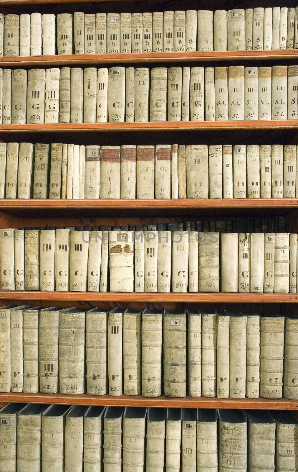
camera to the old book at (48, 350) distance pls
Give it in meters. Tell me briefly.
Roughly 1.42 m.
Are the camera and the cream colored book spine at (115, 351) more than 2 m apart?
No.
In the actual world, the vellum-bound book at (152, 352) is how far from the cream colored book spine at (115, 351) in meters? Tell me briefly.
About 0.14 m apart.
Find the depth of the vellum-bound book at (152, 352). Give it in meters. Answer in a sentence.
That's 1.39 m.
